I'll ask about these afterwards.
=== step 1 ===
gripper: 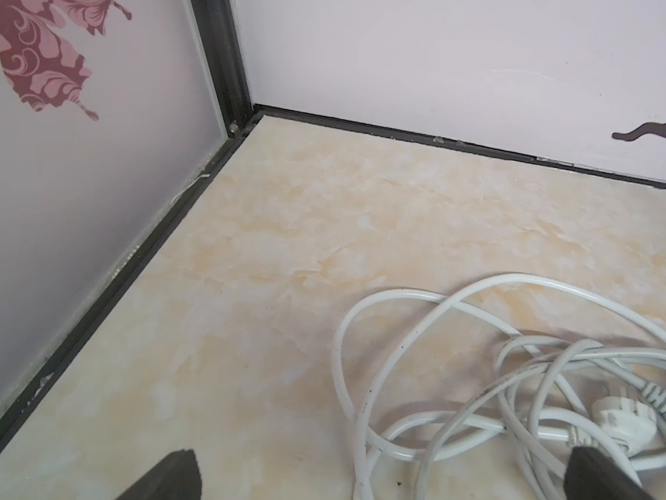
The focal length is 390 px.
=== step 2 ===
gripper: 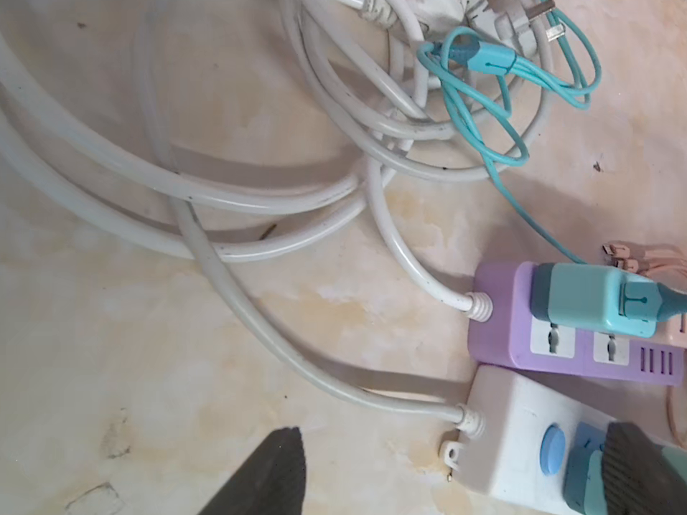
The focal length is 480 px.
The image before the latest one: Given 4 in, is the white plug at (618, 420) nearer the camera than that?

No.

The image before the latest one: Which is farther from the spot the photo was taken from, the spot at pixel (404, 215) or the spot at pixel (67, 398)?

The spot at pixel (404, 215).

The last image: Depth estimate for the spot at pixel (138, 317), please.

Around 7.6 in.

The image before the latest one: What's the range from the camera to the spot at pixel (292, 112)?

Around 20.5 in.

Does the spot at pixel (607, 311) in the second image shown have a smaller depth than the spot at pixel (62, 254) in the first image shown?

Yes.

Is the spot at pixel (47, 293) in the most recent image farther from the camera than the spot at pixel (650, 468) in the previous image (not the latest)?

No.

